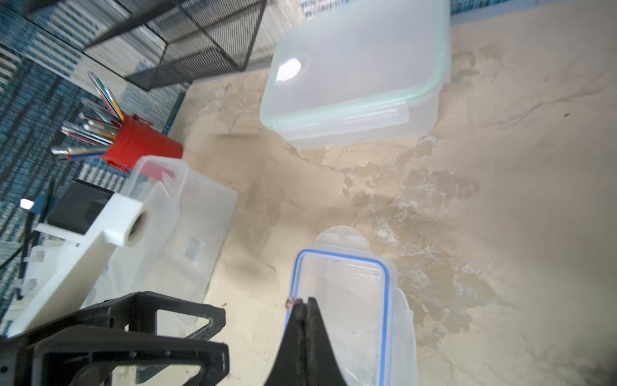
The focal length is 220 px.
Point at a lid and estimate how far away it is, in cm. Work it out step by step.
Pixel: (365, 58)
Endpoints: (268, 76), (449, 39)
Size in pixels = √((449 - 268)² + (76 - 39)²) = 185 px
Actual size ≈ 19.0 cm
Distance from the camera = focal length × actual size / size in pixels = 220 × 19.0 / 185 = 22.6 cm
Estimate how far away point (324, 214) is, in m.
0.26
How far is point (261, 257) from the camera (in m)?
0.29
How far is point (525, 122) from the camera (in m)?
0.19
